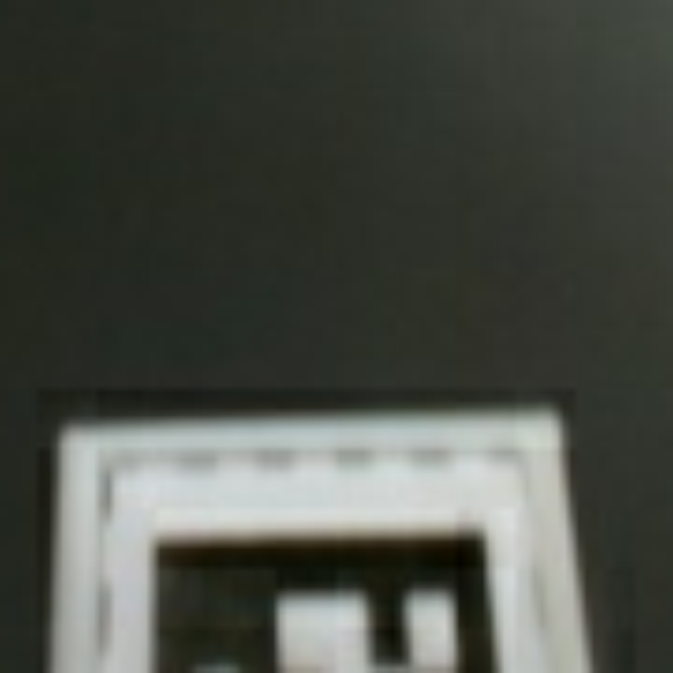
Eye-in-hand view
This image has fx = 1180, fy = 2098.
range the surface at (x=407, y=145) to the surface at (x=616, y=130): 31 mm
distance camera to the surface at (x=616, y=130): 176 mm
spatial distance the surface at (x=205, y=138) to the surface at (x=407, y=153): 29 mm
camera-to-surface at (x=85, y=198) distance: 167 mm
the surface at (x=587, y=85) camera distance: 176 mm
